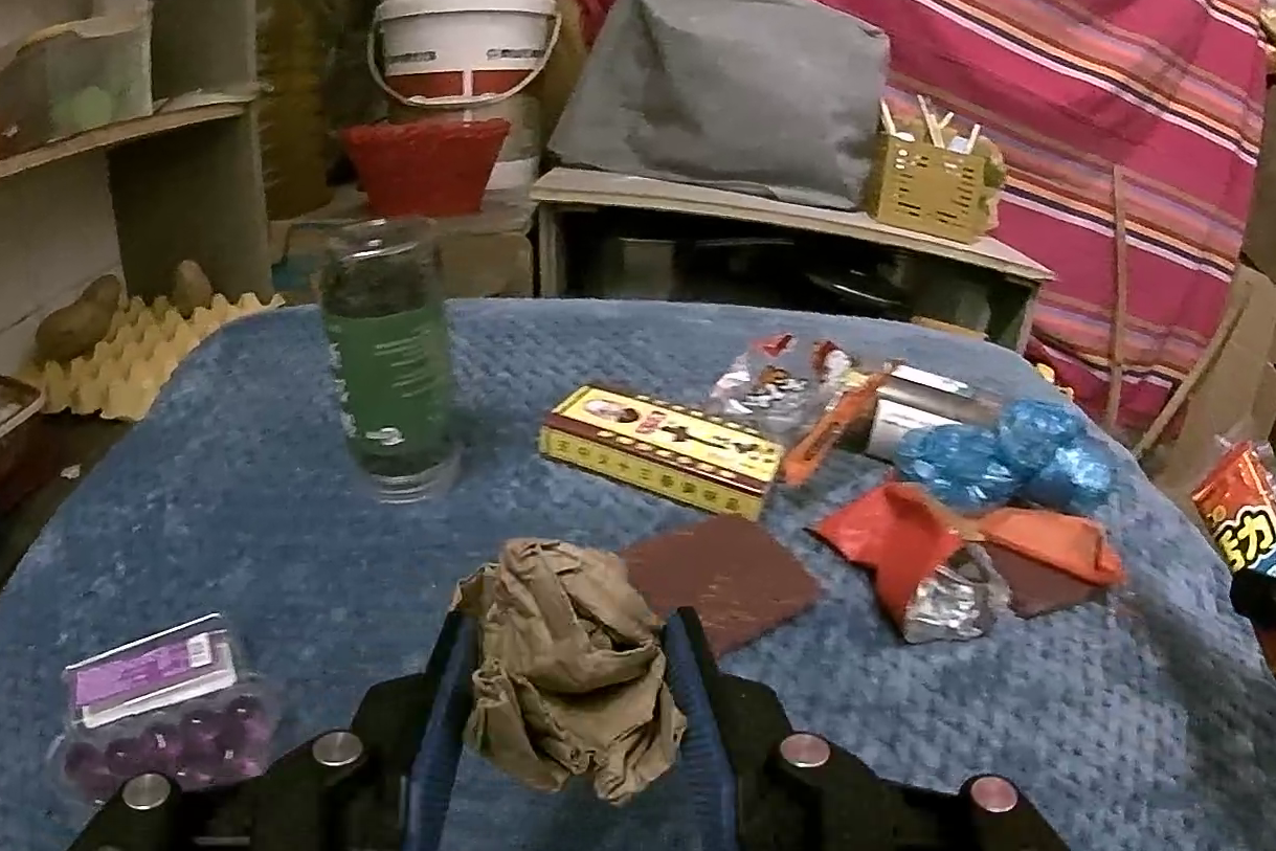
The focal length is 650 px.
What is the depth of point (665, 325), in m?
0.474
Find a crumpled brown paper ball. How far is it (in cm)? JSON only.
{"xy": [575, 674], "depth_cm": 9.9}
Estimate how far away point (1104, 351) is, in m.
1.141
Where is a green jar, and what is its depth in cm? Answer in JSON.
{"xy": [392, 376], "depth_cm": 27.6}
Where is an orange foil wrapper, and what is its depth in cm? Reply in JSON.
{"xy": [936, 549], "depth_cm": 22.8}
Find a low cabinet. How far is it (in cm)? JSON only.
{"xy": [779, 245], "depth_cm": 94.1}
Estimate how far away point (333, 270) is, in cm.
25.1
